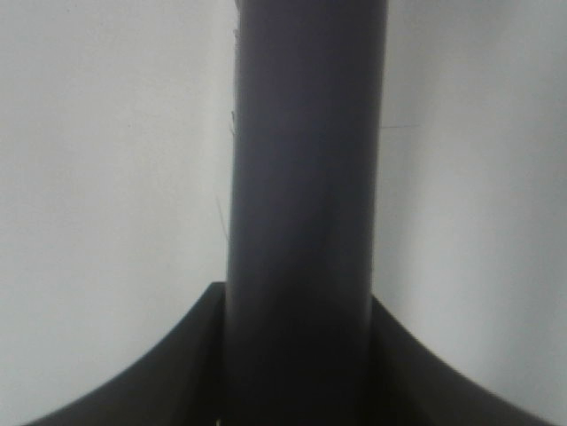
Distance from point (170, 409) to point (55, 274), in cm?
21.0 cm
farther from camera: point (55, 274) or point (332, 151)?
point (55, 274)
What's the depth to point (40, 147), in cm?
22.3 cm
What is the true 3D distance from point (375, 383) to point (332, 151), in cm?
4.3 cm
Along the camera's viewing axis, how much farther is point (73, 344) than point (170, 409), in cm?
19.3 cm
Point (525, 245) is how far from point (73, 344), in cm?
25.6 cm
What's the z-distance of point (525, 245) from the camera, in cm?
23.7 cm
